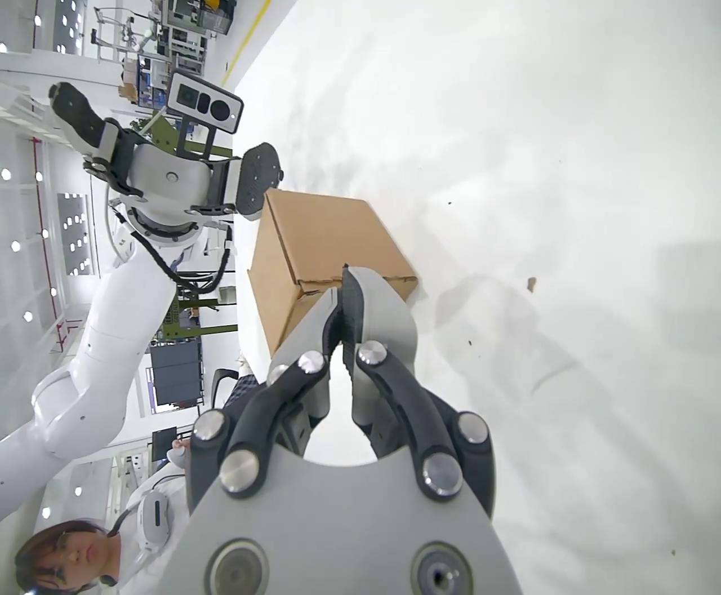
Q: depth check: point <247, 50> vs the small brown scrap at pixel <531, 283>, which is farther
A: point <247, 50>
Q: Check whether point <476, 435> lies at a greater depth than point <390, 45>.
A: no
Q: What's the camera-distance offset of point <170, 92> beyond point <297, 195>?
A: ~5.1 centimeters
